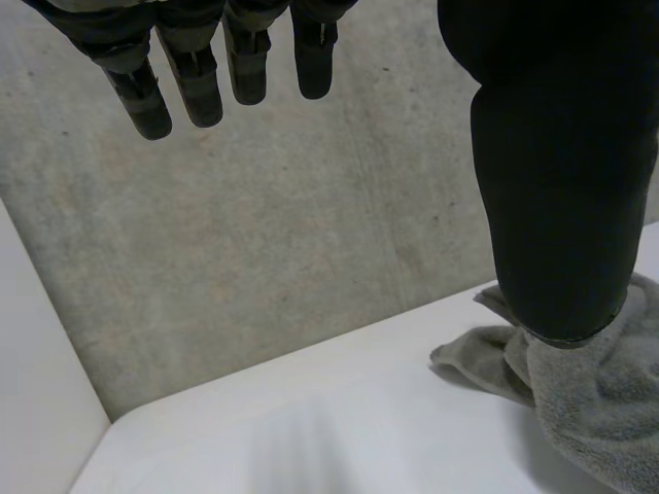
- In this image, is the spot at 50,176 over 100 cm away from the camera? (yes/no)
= No
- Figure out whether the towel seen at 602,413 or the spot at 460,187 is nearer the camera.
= towel seen at 602,413
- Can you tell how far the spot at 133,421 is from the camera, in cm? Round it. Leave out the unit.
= 67
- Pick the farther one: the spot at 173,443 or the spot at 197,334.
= spot at 197,334
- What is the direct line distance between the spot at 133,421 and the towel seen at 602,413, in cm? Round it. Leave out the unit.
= 67
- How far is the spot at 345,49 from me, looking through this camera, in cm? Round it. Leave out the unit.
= 66
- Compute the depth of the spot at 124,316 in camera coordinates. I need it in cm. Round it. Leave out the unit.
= 69
